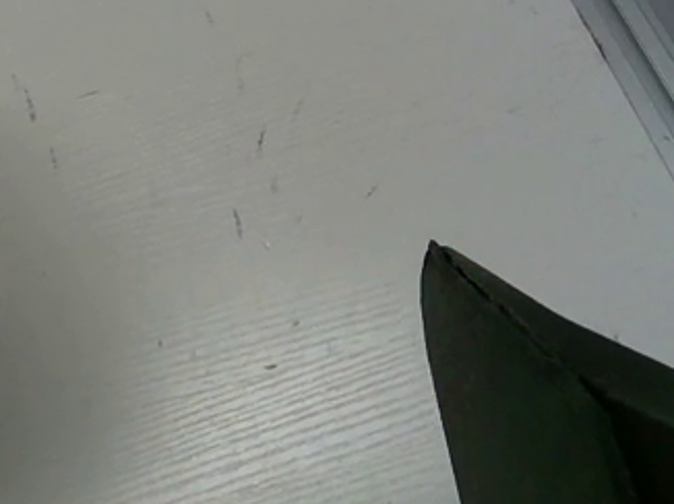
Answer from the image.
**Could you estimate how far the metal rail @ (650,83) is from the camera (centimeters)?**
Around 39.9 cm.

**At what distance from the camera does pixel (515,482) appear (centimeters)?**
Around 10.7 cm.

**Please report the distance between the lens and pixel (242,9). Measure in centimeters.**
Around 41.4 cm.

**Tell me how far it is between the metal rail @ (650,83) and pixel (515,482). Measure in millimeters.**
Around 337 mm.

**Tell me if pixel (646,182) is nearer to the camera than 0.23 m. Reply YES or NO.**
NO.

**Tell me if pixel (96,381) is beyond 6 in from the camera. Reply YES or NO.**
YES.

